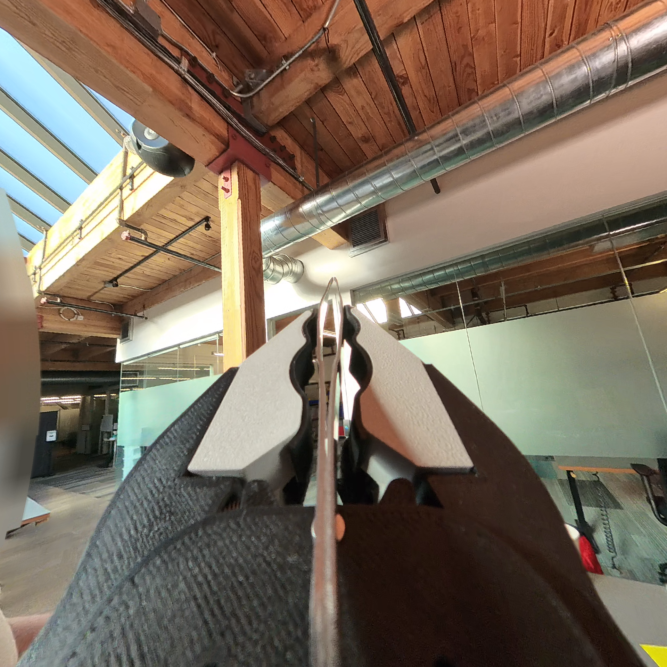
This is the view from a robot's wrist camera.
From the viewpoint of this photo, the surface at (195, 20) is 1.5 m away.
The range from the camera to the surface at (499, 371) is 2.0 m.
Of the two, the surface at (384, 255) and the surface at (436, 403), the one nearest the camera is the surface at (436, 403).
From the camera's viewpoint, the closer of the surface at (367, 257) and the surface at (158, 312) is the surface at (367, 257).
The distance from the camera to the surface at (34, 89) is 2.6 m.
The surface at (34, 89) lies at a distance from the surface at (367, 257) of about 3.5 m.
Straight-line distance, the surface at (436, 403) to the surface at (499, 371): 2.3 m.
